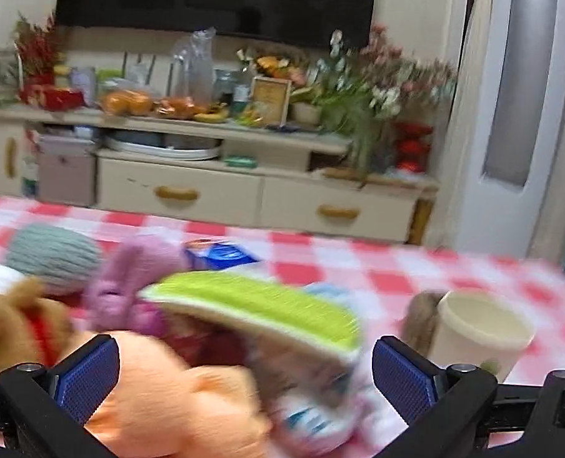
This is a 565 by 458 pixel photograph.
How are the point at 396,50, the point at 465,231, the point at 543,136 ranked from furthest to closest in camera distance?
the point at 396,50
the point at 465,231
the point at 543,136

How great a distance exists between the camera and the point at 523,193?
135.7cm

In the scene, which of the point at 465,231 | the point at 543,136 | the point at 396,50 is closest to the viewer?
the point at 543,136

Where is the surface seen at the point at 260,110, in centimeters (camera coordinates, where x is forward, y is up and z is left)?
(146.8, 37.9, 6.6)

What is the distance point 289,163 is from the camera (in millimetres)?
1483

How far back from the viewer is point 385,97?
4.864ft

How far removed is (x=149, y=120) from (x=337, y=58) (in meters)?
0.682

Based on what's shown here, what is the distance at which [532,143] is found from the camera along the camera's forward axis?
1326 millimetres

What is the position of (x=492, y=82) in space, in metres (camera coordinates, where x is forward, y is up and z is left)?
(1.349, 0.467, -0.684)

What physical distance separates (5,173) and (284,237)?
132.6 cm

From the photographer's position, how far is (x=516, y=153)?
1358 mm

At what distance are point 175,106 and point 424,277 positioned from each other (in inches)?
44.73

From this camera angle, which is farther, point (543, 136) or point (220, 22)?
point (220, 22)

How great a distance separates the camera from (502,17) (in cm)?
129.1

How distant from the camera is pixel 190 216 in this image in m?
1.456

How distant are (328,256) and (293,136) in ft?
3.378

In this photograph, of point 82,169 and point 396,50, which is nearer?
point 82,169

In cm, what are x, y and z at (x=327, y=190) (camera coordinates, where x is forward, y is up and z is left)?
(146.7, 12.0, -14.0)

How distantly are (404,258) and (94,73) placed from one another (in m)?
1.380

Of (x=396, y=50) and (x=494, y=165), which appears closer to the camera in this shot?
(x=494, y=165)

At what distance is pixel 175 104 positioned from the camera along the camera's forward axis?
1388 millimetres

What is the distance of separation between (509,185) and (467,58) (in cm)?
44.3

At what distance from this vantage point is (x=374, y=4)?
61.88 inches
